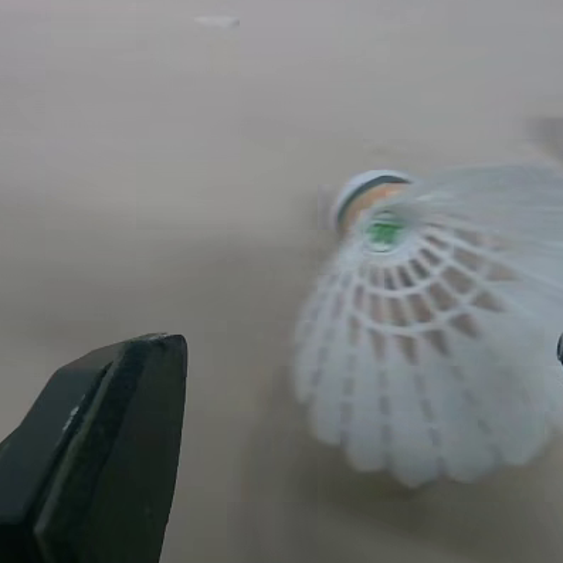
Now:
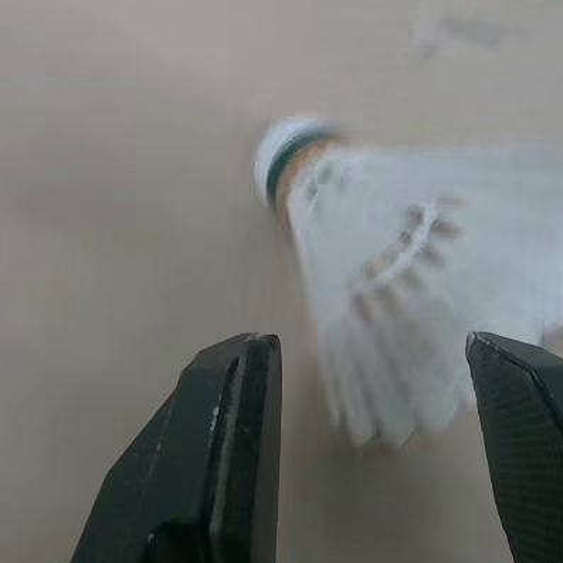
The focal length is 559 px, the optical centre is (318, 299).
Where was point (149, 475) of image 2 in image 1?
on the gripper
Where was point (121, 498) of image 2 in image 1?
on the gripper
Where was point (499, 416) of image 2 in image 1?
on the gripper
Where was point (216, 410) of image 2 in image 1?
on the gripper
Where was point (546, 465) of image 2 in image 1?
on the gripper
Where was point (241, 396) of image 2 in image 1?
on the gripper
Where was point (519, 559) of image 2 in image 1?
on the gripper
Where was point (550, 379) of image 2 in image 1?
on the gripper
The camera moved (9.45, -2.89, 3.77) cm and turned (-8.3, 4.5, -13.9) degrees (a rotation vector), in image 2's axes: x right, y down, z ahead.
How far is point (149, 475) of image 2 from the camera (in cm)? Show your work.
Match in image 1: it moves with the camera, so can't triangulate
Depth by eye: about 6.1 cm
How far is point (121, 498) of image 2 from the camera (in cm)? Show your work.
Match in image 1: it moves with the camera, so can't triangulate
Depth by eye: about 6.0 cm
